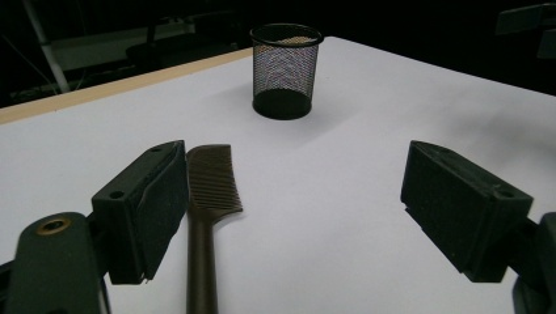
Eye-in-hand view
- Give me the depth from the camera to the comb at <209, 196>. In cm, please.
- ~25.3 centimetres
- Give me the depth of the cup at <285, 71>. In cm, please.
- ~33.3 centimetres
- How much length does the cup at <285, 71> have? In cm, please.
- ~12.8 centimetres
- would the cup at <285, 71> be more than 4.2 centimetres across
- yes
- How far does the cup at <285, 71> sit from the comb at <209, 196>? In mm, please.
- ~172 millimetres
